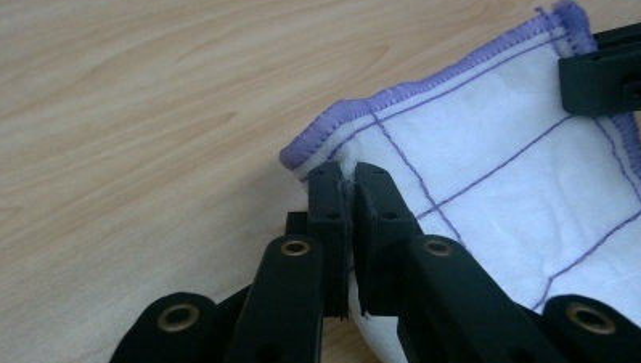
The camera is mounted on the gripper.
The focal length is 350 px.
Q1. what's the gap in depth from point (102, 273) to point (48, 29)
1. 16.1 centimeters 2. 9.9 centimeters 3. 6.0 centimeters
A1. 3.

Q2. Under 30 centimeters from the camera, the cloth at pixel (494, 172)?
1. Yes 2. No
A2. 1.

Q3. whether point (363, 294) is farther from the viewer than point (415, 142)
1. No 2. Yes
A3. 1.

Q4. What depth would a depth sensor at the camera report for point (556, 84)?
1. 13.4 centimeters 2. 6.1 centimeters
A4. 1.

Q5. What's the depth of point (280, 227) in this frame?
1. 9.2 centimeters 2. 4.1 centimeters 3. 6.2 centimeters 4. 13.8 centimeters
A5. 4.

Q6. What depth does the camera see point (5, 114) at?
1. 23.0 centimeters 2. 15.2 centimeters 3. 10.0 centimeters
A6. 2.

